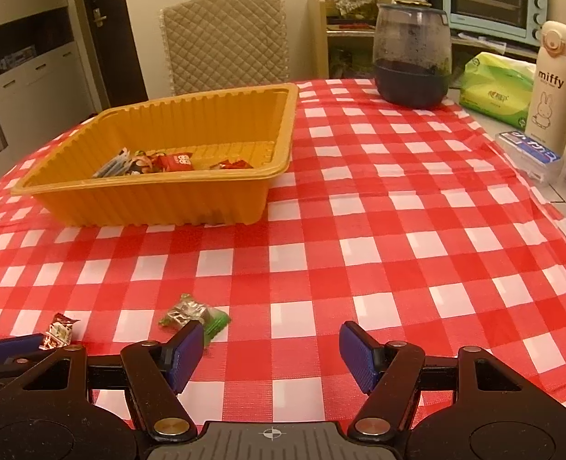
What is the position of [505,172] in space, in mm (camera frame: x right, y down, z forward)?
(244, -65, 314)

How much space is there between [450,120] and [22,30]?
2991 millimetres

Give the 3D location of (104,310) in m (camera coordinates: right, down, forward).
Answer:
(-0.134, 0.060, 0.228)

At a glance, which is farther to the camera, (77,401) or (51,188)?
(51,188)

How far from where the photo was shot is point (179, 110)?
39.8cm

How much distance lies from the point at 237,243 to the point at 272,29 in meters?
1.021

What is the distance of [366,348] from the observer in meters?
0.097

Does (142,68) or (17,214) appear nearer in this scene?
(17,214)

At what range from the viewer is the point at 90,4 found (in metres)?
2.260

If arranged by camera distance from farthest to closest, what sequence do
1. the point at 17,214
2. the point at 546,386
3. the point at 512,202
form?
the point at 17,214 > the point at 512,202 > the point at 546,386

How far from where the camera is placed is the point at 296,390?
0.575 ft

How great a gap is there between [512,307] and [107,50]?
11.305 ft

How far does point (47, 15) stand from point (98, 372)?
3273mm

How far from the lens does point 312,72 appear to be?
129.3 centimetres

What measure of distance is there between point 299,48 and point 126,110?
105.2 centimetres

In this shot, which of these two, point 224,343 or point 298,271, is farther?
point 298,271

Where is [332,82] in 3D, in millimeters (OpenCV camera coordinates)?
(93, -273, 588)

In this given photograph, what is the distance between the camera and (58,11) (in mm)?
2044

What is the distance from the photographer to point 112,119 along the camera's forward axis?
410 mm

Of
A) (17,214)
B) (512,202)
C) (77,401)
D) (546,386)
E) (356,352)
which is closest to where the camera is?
(77,401)

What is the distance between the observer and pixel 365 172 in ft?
1.090

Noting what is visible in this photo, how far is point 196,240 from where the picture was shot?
0.915 ft

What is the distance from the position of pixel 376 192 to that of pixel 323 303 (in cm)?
13.3
